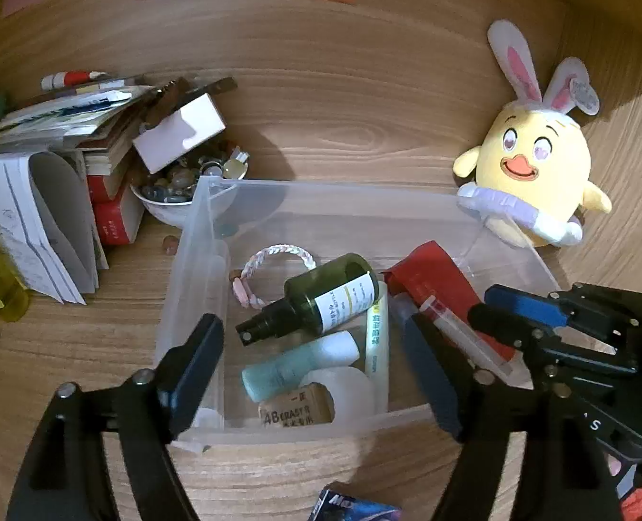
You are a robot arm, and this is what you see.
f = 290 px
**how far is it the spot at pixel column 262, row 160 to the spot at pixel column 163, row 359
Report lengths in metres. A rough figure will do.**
0.26 metres

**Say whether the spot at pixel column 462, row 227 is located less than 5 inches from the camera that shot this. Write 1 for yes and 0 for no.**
0

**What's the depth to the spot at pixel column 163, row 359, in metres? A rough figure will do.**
0.08 metres

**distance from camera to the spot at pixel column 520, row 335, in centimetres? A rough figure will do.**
13 centimetres

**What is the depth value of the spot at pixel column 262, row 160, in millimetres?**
301 millimetres

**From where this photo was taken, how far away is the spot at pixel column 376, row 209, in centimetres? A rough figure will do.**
22 centimetres

